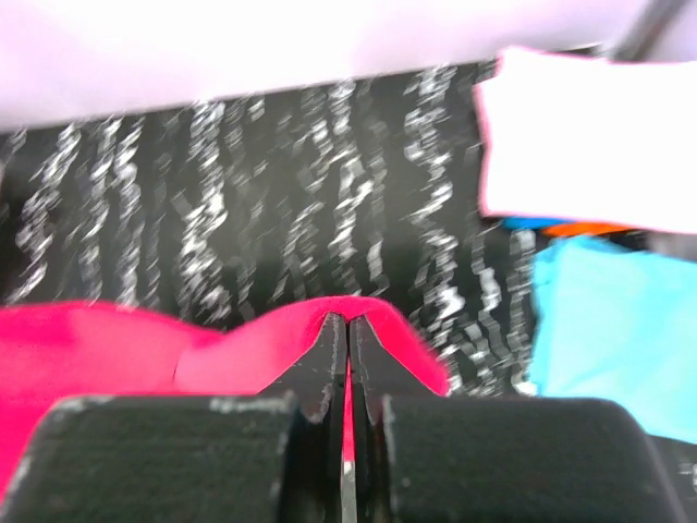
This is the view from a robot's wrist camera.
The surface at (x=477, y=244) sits 56.3 cm from the camera.
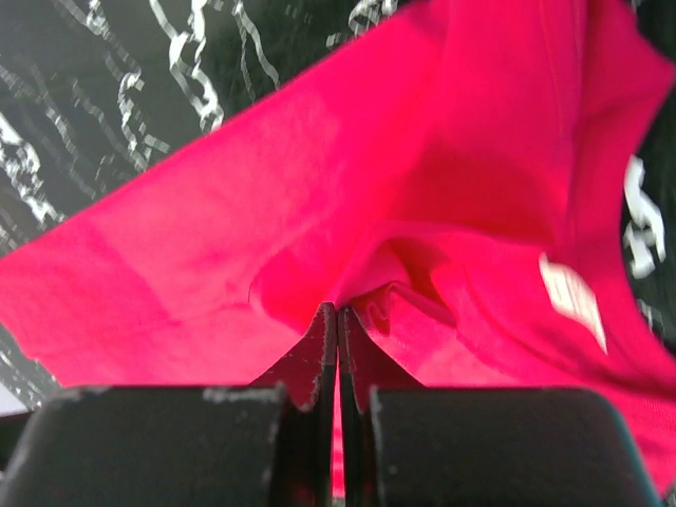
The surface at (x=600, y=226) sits 17.0 cm from the camera.
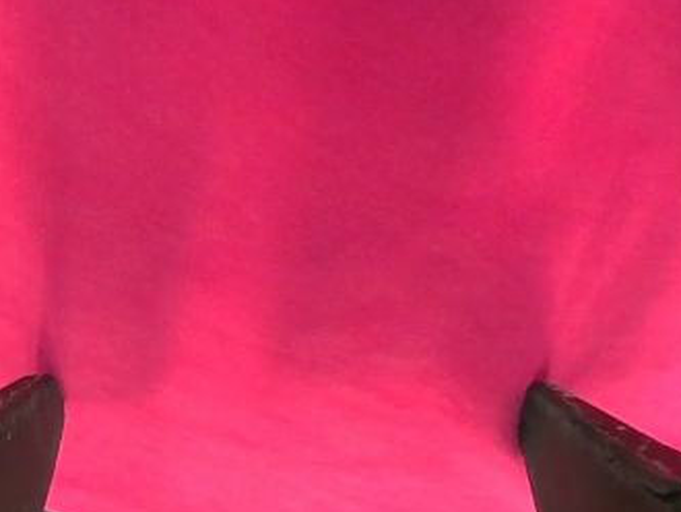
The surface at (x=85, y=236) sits 13.2 cm from the camera.
